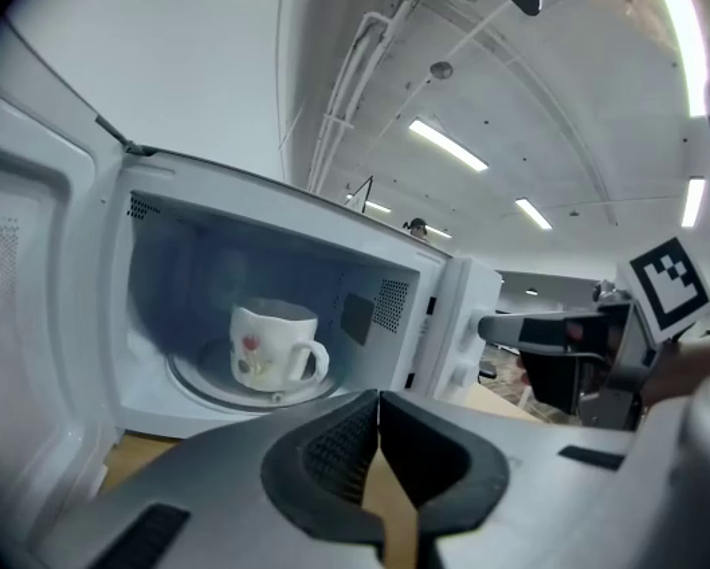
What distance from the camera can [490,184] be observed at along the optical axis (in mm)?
3490

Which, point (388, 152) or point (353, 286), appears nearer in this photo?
point (353, 286)

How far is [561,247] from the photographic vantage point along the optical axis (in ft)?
10.699

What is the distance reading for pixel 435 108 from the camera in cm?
227.9

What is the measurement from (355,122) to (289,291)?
13.064 ft

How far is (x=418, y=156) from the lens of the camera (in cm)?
352.5

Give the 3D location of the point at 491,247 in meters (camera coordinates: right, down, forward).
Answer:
(3.706, -1.042, 4.747)

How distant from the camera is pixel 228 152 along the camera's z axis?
981 millimetres

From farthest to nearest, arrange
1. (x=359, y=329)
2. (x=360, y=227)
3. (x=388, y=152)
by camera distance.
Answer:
1. (x=388, y=152)
2. (x=359, y=329)
3. (x=360, y=227)

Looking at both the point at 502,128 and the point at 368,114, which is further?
the point at 368,114

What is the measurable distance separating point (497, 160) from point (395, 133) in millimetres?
1903

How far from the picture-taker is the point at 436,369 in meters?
0.227

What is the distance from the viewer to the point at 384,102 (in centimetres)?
248.0

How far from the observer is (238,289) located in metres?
0.386

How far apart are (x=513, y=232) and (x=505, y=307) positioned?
2.020m

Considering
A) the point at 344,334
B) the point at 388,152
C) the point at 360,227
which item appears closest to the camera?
the point at 360,227

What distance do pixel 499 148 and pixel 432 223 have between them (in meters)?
3.044

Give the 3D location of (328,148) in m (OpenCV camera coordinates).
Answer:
(-0.468, -2.188, 2.924)

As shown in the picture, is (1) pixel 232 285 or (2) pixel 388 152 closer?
(1) pixel 232 285

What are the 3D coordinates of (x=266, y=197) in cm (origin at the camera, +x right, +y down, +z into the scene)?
(-6.9, -6.7, 14.6)

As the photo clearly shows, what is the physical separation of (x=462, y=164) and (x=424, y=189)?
140.2cm

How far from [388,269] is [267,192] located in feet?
0.620

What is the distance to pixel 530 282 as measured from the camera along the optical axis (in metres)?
3.953
